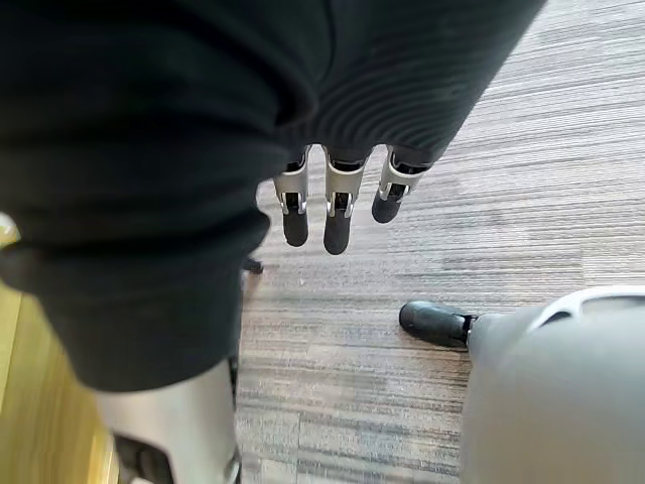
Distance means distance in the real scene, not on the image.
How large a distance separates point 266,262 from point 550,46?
0.676 metres

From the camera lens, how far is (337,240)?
0.605ft

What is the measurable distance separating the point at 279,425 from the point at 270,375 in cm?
8.9

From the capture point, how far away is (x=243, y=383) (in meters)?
0.618

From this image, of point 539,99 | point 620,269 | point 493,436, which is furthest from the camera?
point 539,99

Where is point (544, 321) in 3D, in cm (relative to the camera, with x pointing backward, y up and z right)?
(-17.3, -3.8, 13.0)

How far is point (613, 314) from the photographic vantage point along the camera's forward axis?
0.145 meters

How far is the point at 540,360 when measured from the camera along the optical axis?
5.83 inches

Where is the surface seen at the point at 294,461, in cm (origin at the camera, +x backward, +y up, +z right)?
(-55.5, -37.7, -3.6)

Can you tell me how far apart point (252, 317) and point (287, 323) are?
82 mm

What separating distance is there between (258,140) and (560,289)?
0.585m

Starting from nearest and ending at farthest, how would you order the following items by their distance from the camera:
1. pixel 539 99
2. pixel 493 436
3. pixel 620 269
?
pixel 493 436 < pixel 620 269 < pixel 539 99

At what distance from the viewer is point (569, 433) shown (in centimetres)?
12.0

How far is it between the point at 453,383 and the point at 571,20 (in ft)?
2.270

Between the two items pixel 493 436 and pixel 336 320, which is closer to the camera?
pixel 493 436

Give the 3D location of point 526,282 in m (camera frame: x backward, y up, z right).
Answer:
(-0.494, -0.047, 0.343)

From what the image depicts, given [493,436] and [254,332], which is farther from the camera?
[254,332]

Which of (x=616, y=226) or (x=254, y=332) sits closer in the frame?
(x=616, y=226)

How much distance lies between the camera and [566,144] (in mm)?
512

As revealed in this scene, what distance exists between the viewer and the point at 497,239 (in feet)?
1.706

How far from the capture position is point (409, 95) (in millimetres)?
61

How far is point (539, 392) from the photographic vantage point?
14.0 cm

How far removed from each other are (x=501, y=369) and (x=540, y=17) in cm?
72.8
